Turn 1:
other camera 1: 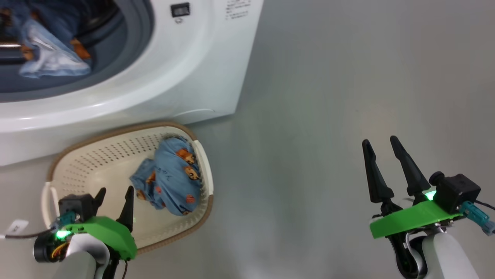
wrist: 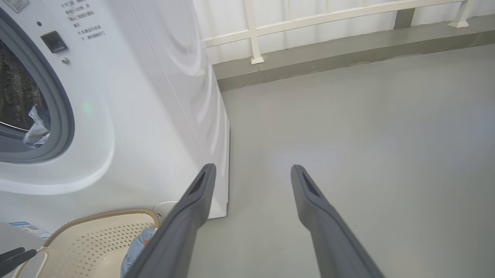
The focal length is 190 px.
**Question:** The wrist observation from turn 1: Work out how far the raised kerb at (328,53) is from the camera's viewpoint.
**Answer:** 1.024 metres

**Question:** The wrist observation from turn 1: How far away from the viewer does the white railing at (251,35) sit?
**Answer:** 0.946 metres

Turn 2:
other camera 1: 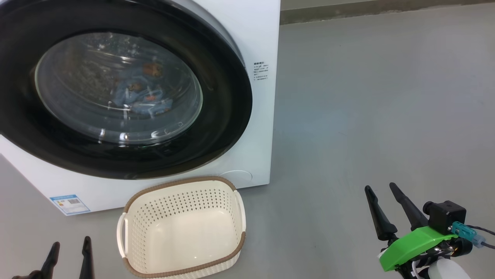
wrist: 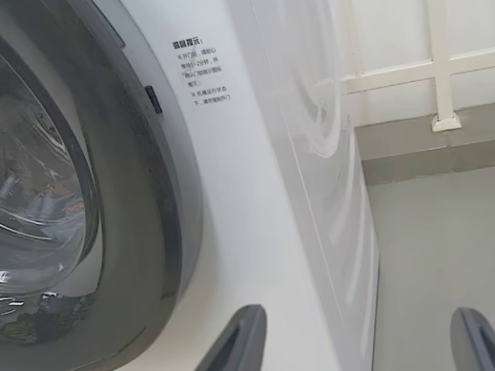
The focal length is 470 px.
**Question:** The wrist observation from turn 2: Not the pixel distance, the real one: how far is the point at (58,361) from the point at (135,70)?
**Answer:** 0.324 metres

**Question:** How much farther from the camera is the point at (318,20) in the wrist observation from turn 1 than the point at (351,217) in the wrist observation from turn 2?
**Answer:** 0.323 metres

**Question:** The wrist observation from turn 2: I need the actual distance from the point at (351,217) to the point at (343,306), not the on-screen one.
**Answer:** 0.140 metres

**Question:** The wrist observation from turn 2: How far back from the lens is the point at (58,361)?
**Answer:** 0.504 metres

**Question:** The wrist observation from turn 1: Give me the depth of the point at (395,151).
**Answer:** 0.547 metres

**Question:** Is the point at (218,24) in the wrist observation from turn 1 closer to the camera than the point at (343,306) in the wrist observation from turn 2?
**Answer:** no

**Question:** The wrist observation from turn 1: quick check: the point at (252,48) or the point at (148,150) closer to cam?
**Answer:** the point at (148,150)

